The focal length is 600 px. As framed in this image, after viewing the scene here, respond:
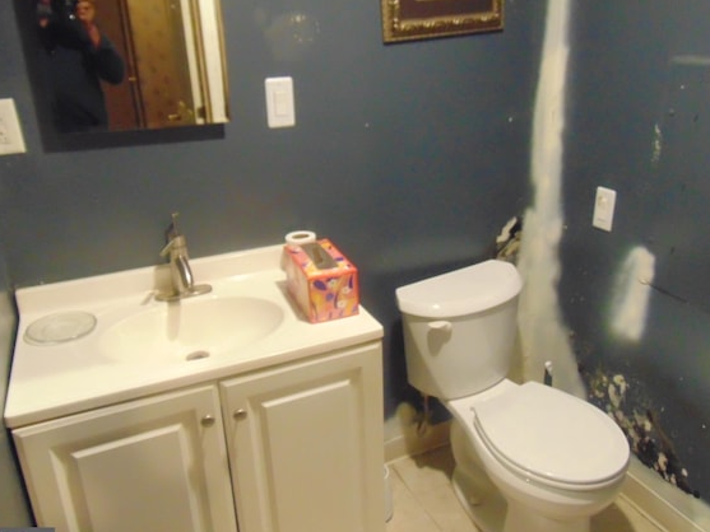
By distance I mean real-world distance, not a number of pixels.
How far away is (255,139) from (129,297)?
525mm

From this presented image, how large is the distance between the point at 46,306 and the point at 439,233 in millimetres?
1118

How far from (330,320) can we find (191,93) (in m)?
0.65

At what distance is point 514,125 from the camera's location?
6.11 feet

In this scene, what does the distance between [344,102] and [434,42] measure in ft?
1.05

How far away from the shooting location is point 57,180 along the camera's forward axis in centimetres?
143

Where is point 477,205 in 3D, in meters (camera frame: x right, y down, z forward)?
(0.39, -0.19, 1.91)

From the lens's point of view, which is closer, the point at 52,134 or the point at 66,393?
the point at 66,393

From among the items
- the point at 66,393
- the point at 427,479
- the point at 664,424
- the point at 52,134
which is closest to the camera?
the point at 66,393

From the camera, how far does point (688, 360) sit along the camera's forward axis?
5.09ft

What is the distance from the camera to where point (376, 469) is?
1.54 meters

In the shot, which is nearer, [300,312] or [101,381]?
[101,381]

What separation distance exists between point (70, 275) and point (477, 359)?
112 cm

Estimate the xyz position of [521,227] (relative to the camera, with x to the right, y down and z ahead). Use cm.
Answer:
(56, -13, 199)

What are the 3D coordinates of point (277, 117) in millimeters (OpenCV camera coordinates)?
(-203, -389, 1556)

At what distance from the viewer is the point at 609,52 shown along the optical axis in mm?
1619

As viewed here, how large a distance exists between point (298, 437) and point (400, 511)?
650mm

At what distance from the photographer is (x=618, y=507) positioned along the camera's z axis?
1.84 metres

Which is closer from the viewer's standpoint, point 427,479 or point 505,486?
point 505,486

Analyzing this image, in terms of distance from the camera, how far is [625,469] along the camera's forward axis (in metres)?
1.43

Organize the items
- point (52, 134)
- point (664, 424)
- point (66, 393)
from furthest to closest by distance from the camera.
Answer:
point (664, 424)
point (52, 134)
point (66, 393)

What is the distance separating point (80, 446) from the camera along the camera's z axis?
1.21 m

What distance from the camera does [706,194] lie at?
4.70ft
